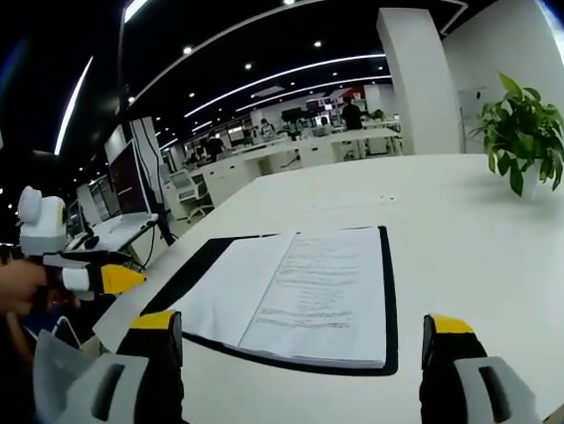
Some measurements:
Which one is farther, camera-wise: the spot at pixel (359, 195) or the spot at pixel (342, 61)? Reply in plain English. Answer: The spot at pixel (342, 61) is more distant.
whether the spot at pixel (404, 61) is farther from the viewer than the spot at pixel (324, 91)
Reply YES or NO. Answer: NO
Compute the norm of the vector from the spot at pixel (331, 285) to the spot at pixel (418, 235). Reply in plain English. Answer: 0.21 meters or so.
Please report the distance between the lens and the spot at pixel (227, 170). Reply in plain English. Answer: It's 2.76 meters away.
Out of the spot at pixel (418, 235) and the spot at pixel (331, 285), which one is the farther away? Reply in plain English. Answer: That's the spot at pixel (418, 235).
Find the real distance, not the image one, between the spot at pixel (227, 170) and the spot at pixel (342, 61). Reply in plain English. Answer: It comes to 4.01 meters.
